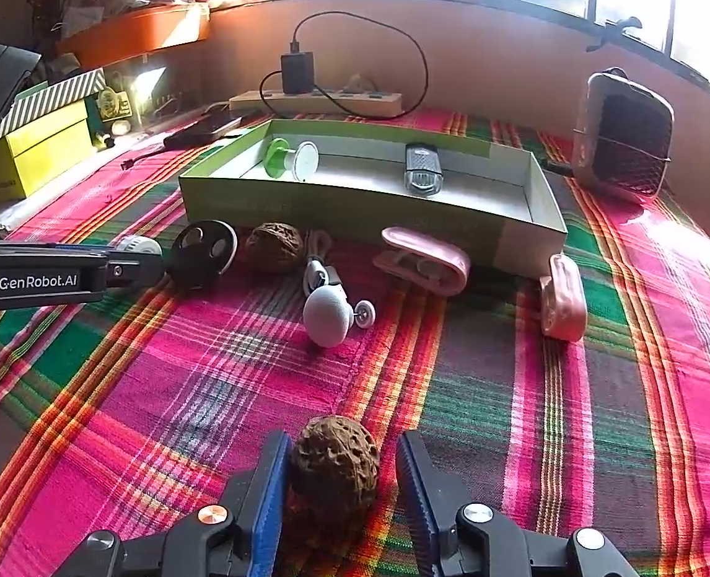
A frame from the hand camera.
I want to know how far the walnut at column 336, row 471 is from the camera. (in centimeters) The depth is 9.5 cm.
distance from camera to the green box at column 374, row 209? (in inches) Its depth is about 8.3 in.
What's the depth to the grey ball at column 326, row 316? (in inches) 6.0 in or so.
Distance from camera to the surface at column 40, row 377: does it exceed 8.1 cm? Yes.
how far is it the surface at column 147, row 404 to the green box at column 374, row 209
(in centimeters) It's about 15.2 cm.
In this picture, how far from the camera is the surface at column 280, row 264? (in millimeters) 195 mm from the camera.
